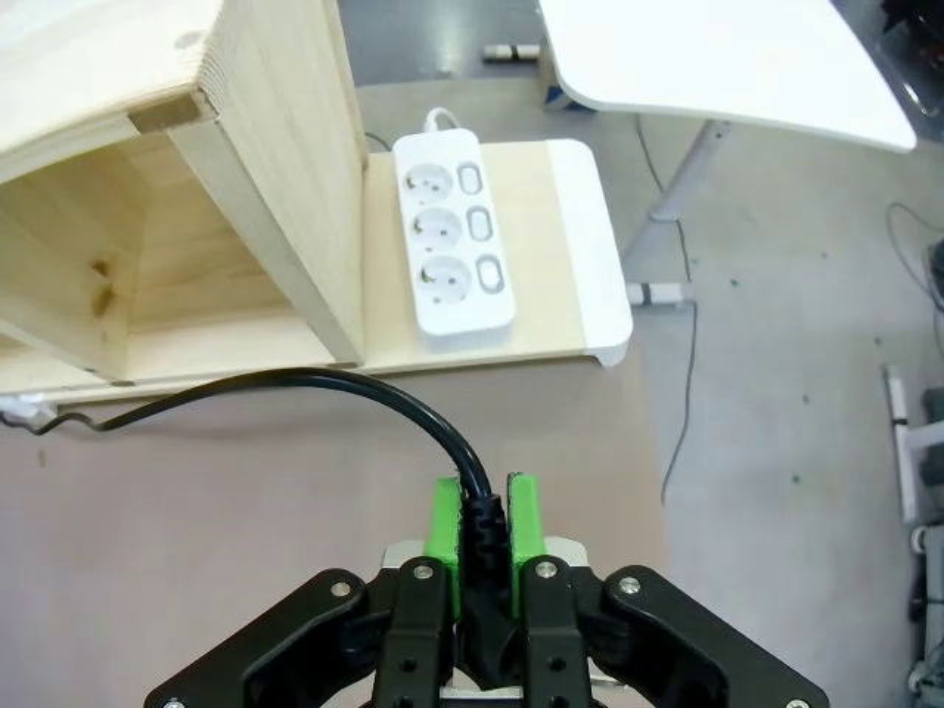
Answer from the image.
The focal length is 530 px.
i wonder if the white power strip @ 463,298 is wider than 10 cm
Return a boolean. False
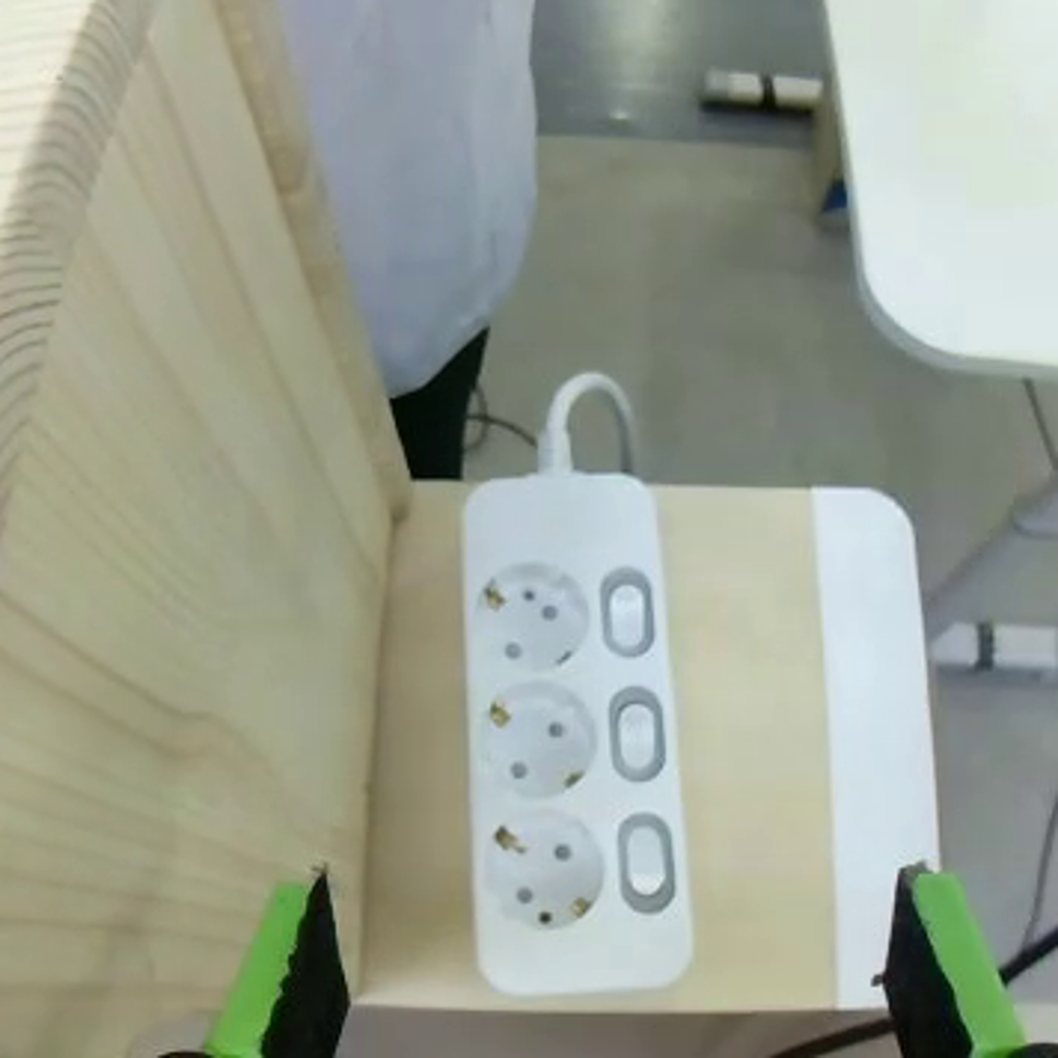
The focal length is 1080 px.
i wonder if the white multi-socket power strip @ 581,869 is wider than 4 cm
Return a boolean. True
